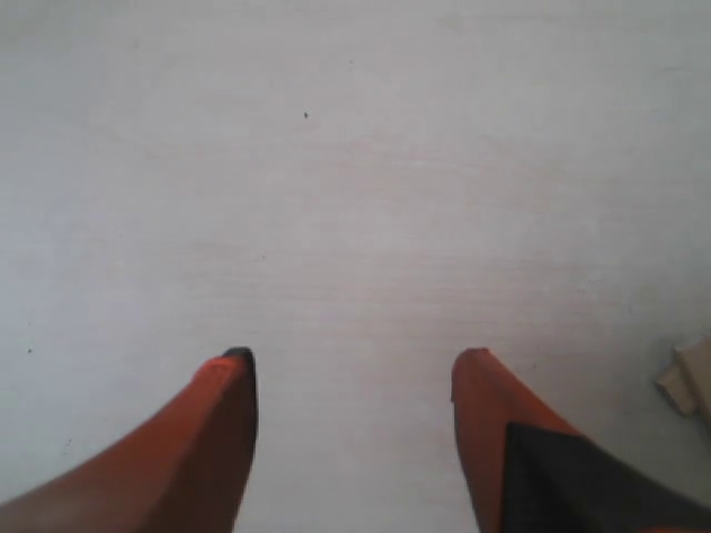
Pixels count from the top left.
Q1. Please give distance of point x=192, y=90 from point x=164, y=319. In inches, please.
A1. roughly 4.0 in

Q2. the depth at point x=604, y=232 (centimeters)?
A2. Roughly 25.0 cm from the viewpoint.

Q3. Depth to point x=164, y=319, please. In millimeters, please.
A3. 229 mm, roughly.

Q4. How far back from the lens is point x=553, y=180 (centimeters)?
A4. 25.1 cm or so.

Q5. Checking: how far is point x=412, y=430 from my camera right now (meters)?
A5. Roughly 0.231 m from the viewpoint.

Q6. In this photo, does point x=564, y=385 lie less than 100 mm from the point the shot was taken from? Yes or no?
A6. no

